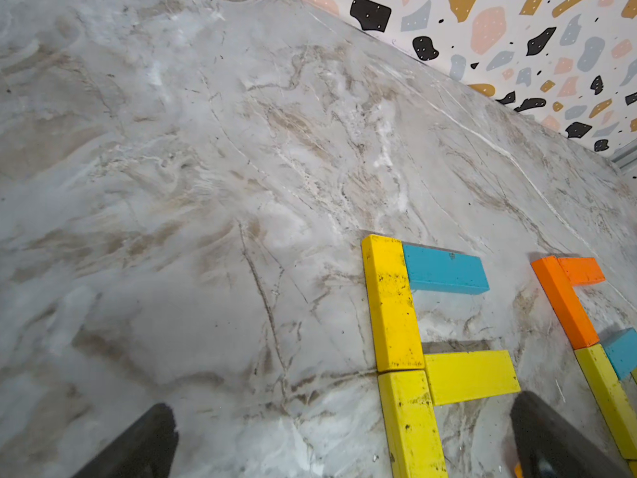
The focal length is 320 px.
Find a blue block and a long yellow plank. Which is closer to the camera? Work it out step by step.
Blue block: pixel (441, 271), depth ~ 26.2 cm
Long yellow plank: pixel (415, 447), depth ~ 18.6 cm
Comparison: 18.6 < 26.2
Closer to the camera: long yellow plank
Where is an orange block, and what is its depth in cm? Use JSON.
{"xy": [550, 273], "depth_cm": 34.0}
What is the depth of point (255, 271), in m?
0.20
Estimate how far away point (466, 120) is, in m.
0.44
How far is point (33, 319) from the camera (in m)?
0.14
